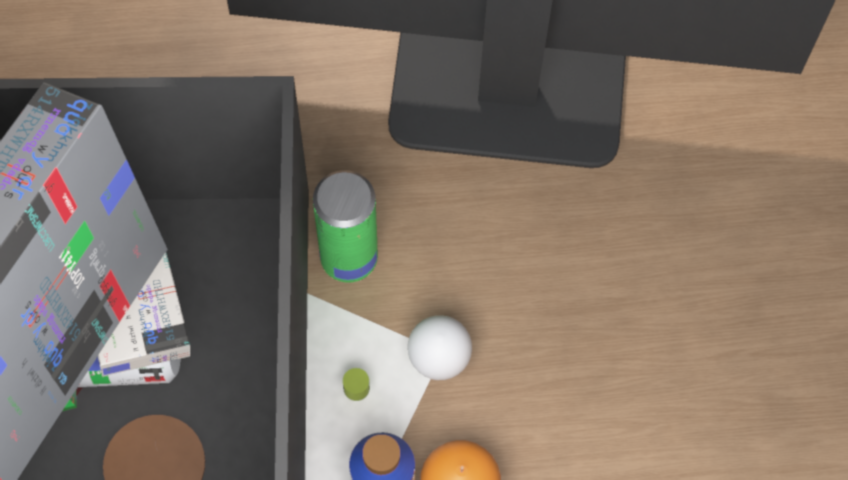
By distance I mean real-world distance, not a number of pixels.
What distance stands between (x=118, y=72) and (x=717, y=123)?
57.7 cm

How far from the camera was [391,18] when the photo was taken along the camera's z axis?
1.45 meters

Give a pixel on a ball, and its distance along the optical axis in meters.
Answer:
[439, 347], 1.370 meters

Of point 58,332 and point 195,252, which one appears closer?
point 58,332

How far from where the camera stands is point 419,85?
152.2cm

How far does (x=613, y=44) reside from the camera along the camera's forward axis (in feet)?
4.74

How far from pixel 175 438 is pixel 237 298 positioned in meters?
0.14

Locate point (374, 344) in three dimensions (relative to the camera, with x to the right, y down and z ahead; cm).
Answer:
(-4.4, 9.4, 142.9)

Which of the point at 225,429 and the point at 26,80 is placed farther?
the point at 225,429

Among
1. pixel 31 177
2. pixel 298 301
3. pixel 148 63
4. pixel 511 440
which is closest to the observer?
pixel 31 177

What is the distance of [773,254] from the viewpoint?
4.816 ft

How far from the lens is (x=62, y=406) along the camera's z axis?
4.116 ft

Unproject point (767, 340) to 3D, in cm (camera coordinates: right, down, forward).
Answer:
(31.0, 9.1, 143.5)

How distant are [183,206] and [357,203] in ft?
0.72

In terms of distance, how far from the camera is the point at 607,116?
59.49 inches

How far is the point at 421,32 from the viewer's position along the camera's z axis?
146.3cm

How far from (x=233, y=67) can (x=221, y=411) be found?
1.137 ft

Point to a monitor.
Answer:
[568,83]

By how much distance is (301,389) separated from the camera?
133.8 centimetres
